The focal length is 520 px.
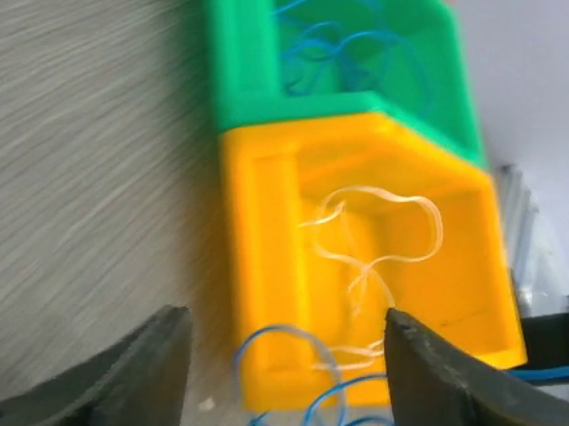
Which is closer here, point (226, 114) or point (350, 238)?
point (226, 114)

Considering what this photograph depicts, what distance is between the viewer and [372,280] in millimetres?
330

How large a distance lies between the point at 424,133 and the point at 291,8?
0.404 ft

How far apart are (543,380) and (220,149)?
341 millimetres

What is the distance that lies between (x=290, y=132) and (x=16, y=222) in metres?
0.112

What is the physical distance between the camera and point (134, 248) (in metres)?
0.214

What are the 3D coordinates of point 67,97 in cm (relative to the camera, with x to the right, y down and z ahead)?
(-8.5, -4.5, 21.1)

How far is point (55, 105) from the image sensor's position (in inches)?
8.12

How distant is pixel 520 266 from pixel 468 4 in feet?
1.012

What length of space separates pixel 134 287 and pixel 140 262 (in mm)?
11

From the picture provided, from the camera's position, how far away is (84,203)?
203 millimetres

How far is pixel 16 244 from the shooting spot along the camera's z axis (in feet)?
0.586

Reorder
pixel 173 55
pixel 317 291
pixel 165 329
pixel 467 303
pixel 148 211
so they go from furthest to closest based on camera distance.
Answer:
pixel 467 303
pixel 317 291
pixel 173 55
pixel 148 211
pixel 165 329

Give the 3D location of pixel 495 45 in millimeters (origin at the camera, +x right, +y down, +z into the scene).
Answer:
(248, -196, 622)

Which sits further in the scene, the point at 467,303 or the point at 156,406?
the point at 467,303

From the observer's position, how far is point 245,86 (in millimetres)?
238

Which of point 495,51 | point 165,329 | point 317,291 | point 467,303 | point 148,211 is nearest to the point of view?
point 165,329

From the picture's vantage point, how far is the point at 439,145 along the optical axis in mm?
279

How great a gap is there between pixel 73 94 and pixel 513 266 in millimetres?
515

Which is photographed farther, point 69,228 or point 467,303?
point 467,303

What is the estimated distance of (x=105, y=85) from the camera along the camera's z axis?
22.7 centimetres

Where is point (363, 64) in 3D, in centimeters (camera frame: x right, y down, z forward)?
(5.7, -10.7, 38.6)

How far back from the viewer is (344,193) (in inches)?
11.38
